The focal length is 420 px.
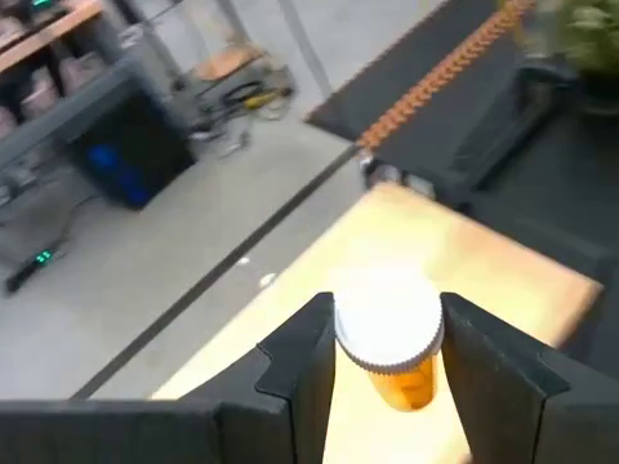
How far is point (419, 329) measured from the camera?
0.090 m

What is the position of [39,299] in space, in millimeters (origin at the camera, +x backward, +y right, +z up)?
(-2175, -1318, -333)

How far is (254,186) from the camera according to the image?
209.8 centimetres

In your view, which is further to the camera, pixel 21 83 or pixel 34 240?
pixel 34 240

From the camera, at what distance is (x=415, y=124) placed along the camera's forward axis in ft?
6.168

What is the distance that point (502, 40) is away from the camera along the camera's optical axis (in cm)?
203.3

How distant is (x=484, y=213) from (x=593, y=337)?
18.8 cm

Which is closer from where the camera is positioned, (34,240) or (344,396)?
(344,396)

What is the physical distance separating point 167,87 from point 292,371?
3.199 m

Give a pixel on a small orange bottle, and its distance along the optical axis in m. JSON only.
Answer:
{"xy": [391, 347], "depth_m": 0.089}

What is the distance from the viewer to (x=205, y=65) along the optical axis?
9.051 feet

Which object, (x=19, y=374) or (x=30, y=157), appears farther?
(x=30, y=157)

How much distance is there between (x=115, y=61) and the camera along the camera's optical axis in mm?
2237

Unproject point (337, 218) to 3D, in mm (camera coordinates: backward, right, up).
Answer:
(-1750, 120, 57)

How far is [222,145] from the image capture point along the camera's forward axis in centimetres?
243.8

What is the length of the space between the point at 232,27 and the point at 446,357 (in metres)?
3.115

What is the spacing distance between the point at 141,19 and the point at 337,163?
2069mm

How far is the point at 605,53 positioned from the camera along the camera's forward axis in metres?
0.421
